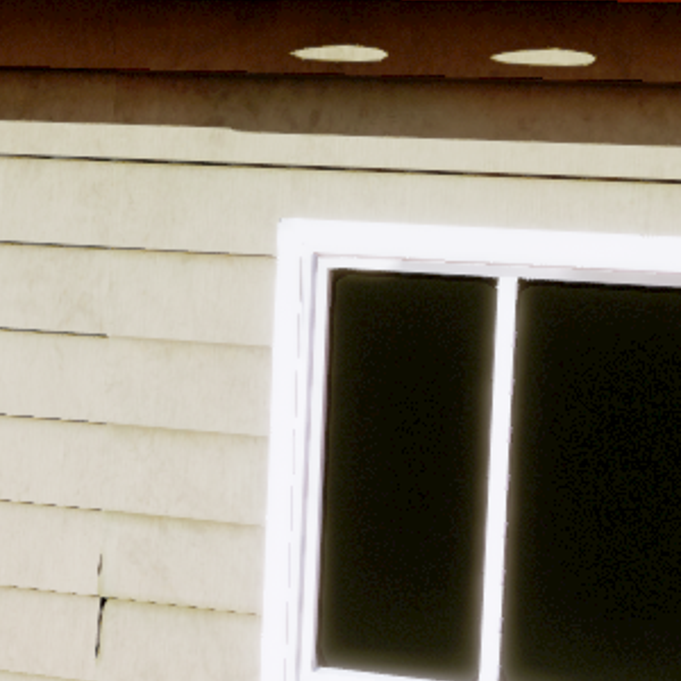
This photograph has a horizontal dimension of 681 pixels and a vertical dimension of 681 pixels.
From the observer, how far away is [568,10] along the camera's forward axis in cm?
171

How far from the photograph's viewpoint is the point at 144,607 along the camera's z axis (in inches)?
93.0

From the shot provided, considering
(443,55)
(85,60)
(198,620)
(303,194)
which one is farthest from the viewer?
(198,620)

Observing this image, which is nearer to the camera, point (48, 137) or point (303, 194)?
point (303, 194)

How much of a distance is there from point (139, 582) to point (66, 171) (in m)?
1.19

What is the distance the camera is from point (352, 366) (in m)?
2.10

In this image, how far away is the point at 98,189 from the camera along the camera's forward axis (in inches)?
87.1

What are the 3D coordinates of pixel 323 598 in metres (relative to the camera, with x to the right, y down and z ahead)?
(-0.02, 0.71, 2.23)

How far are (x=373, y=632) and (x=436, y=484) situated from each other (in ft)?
1.52

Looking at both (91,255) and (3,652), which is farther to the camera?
(3,652)

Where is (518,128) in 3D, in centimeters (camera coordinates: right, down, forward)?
(46, -56, 180)

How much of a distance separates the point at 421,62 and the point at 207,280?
0.85m

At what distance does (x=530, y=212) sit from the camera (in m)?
1.82

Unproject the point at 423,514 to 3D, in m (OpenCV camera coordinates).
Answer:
(0.25, 0.47, 2.10)

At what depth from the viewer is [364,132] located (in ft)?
6.34

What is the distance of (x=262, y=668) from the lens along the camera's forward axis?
2254mm

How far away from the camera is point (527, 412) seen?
196cm

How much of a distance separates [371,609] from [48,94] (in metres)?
1.73

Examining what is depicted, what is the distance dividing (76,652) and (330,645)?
741 millimetres

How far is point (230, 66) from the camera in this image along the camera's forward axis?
202 cm

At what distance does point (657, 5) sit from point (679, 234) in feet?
1.95

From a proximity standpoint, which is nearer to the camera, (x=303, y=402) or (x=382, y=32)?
(x=382, y=32)

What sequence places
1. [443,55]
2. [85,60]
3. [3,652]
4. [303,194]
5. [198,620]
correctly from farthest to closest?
[3,652] > [198,620] > [85,60] > [303,194] > [443,55]
